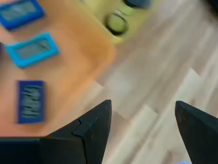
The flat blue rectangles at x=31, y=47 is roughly 3.6 cm across.
